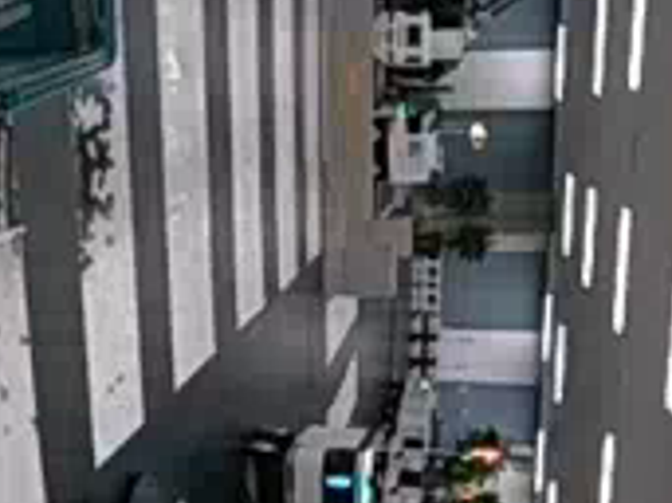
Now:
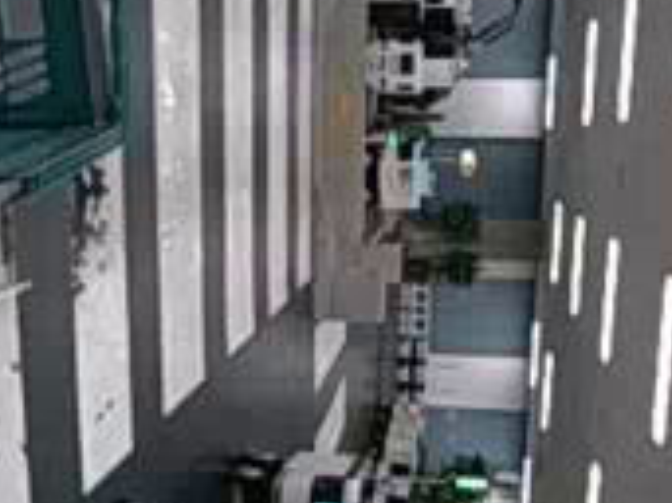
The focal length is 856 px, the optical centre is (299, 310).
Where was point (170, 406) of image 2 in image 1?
[181, 380]
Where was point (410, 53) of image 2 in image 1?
[418, 24]
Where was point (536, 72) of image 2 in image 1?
[545, 43]
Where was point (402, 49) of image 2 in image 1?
[410, 20]
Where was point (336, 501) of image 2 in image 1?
[348, 473]
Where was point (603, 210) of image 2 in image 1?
[614, 179]
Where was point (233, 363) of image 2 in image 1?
[244, 337]
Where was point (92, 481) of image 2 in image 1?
[104, 454]
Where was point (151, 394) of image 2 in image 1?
[161, 368]
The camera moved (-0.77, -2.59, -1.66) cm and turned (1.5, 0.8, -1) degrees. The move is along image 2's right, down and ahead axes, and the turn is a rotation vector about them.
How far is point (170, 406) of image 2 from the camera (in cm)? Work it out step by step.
Match in image 1: (181, 380)
Lens distortion: small
Corrected for the turn = (181, 380) rotated by (-1.5, -0.8, 1) degrees = (167, 401)
Shift in y = 401 − 406 = -5 px, too small to triangulate
Estimated depth ≈ 338.9 cm
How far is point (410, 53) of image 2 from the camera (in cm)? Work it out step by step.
Match in image 1: (418, 24)
Lens distortion: small
Corrected for the turn = (418, 24) rotated by (-1.5, -0.8, 1) degrees = (410, 51)
Shift in y = 51 − 53 = -2 px, too small to triangulate
Estimated depth ≈ 872.9 cm
